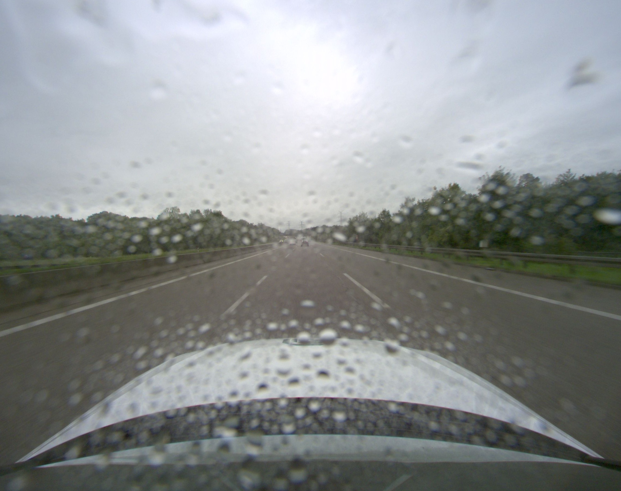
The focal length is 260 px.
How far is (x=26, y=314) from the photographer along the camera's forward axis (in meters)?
5.59

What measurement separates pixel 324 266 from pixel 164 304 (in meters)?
9.62

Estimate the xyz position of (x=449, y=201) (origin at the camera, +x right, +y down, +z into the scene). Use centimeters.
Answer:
(1452, -461, 2790)

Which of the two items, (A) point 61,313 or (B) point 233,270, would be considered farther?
(B) point 233,270

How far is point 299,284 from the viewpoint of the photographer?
29.8 ft

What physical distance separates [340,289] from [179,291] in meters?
5.15

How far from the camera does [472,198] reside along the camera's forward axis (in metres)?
23.5

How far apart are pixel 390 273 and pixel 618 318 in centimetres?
707

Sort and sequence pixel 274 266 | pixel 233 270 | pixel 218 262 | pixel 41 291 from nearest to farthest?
1. pixel 41 291
2. pixel 233 270
3. pixel 274 266
4. pixel 218 262

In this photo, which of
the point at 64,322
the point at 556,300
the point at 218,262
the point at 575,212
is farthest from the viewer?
the point at 575,212

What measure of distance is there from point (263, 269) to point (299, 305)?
804cm

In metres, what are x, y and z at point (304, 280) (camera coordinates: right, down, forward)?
(-0.27, 1.33, 10.21)

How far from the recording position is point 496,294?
7153 mm

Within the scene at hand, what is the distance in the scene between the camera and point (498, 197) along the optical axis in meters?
21.8

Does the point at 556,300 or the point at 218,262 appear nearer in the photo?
the point at 556,300

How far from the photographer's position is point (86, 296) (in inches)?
285

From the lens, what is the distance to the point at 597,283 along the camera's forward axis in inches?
326

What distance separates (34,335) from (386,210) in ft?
163

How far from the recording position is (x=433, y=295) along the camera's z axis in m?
7.13

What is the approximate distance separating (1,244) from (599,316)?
6477 centimetres

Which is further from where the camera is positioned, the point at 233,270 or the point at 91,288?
the point at 233,270

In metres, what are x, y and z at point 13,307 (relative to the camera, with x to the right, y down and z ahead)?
(-7.47, 1.55, 6.27)

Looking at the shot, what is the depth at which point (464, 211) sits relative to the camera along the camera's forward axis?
22.5 metres
